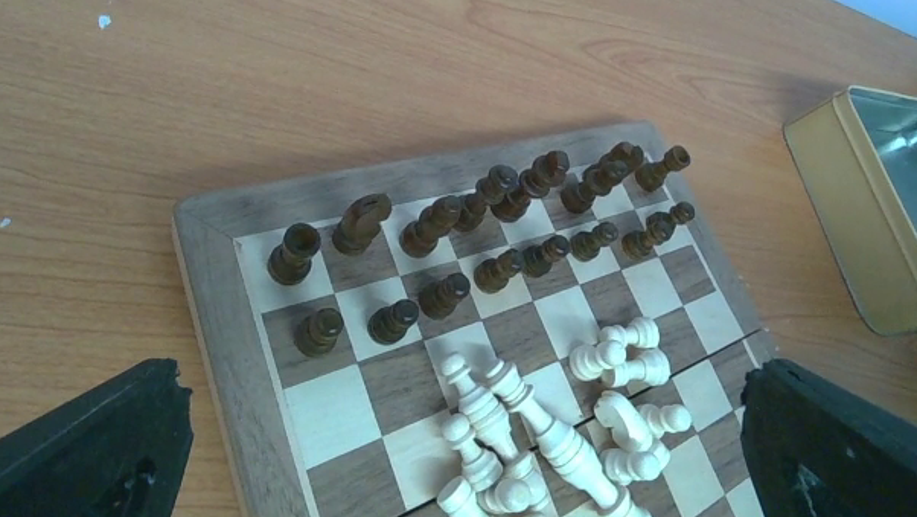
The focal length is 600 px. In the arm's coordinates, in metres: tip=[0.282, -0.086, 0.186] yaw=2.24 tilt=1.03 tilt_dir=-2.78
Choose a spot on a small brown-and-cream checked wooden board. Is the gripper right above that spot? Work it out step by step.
Small brown-and-cream checked wooden board: pixel (343, 461)
Where the gripper would land: (286, 468)
Error right in the picture ≈ 0.020 m
Error up in the picture ≈ 0.003 m
Picture right, in the arm's axes = (cos(yaw), sin(yaw)) = (cos(2.24), sin(2.24)) = (-0.620, 0.784)
Picture up, in the arm's axes = (-sin(yaw), cos(yaw)) = (-0.784, -0.620)
Move = error right × picture right + error up × picture up = 0.020 × (-0.620, 0.784) + 0.003 × (-0.784, -0.620) = (-0.015, 0.014) m
Target = tip + move = (0.282, -0.086) + (-0.015, 0.014) = (0.267, -0.072) m
Length of the move = √((-0.015)² + 0.014²) = 0.021 m
Lined up (within 0.02 m)? 0.021 ≥ 0.02, so no
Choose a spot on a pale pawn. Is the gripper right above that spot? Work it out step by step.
Pale pawn: pixel (590, 362)
Where the gripper would land: (286, 468)
Error right in the picture ≈ 0.128 m
Error up in the picture ≈ 0.047 m
Picture right, in the arm's axes = (cos(yaw), sin(yaw)) = (cos(2.24), sin(2.24)) = (-0.620, 0.784)
Picture up, in the arm's axes = (-sin(yaw), cos(yaw)) = (-0.784, -0.620)
Move = error right × picture right + error up × picture up = 0.128 × (-0.620, 0.784) + 0.047 × (-0.784, -0.620) = (-0.116, 0.071) m
Target = tip + move = (0.282, -0.086) + (-0.116, 0.071) = (0.166, -0.015) m
Length of the move = √((-0.116)² + 0.071²) = 0.136 m
Lined up (within 0.02 m)? 0.136 ≥ 0.02, so no
